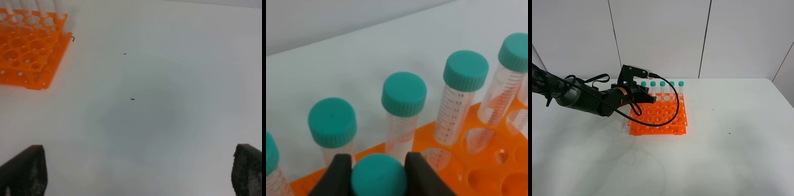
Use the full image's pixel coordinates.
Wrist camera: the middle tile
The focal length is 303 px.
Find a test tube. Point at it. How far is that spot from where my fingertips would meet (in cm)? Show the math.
Where the fingertips would meet: pixel (378, 175), depth ≈ 12.4 cm
Test tube: pixel (378, 183), depth ≈ 10.5 cm
Ahead = object depth − fingertip depth = 10.5 − 12.4 = -1.9 cm
Right of the fingertips ≈ -0.1 cm
Down from the fingertips ≈ -0.2 cm
Straight-line distance = √(ahead² + right² + down²) = √((-1.9)² + (-0.1)² + (-0.2)²) = 1.9 cm
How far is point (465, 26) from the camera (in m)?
0.432
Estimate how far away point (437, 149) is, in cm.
25.4
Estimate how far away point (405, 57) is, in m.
0.387
